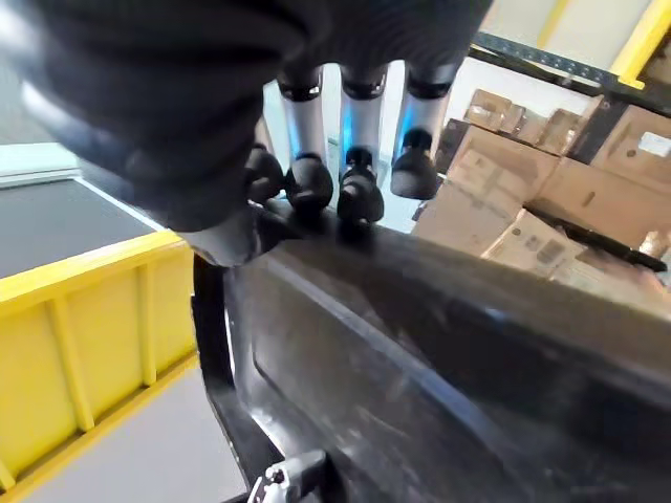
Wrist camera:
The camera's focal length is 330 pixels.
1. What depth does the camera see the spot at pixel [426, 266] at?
Looks like 95mm.
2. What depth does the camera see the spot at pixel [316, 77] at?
Looks like 106mm.
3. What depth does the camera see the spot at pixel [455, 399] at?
Looks like 84mm.
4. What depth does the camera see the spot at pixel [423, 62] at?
Looks like 86mm.
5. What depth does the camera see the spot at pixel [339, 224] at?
Looks like 125mm.
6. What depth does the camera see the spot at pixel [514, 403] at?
Looks like 73mm.
